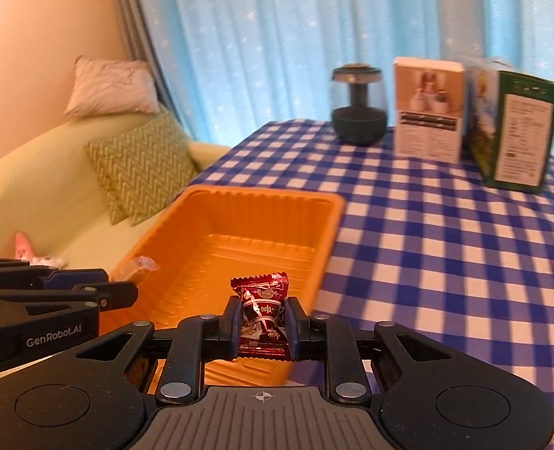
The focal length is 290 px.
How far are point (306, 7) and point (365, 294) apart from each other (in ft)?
2.860

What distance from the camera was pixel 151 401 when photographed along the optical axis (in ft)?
0.171

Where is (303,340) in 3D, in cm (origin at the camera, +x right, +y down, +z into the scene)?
(0.9, 3.7, 9.2)

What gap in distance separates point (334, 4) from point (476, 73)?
1.662 ft

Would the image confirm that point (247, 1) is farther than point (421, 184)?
Yes

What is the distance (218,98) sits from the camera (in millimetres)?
1241

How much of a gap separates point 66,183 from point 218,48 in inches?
33.86

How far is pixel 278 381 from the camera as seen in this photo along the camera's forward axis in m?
0.184

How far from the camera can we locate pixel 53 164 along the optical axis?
973 mm

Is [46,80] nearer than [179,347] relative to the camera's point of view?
No

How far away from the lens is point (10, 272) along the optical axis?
0.139 m

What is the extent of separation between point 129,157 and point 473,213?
1.177 meters

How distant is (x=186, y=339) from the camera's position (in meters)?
0.077

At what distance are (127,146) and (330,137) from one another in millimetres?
863

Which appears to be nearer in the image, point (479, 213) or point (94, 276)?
point (94, 276)

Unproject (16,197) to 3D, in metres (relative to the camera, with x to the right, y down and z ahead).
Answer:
(-1.054, -0.122, 0.867)

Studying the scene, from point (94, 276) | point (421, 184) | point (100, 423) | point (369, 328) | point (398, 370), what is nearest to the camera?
point (100, 423)

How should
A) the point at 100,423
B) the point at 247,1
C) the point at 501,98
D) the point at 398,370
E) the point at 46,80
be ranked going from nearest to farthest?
the point at 100,423 → the point at 398,370 → the point at 501,98 → the point at 247,1 → the point at 46,80

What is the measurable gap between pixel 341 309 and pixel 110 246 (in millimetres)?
1030

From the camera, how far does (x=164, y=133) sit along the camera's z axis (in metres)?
1.207

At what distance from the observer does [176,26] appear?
3.641ft

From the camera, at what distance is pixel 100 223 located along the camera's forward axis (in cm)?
116.6

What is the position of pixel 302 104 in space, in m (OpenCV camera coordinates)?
(0.096, -0.431, 1.012)
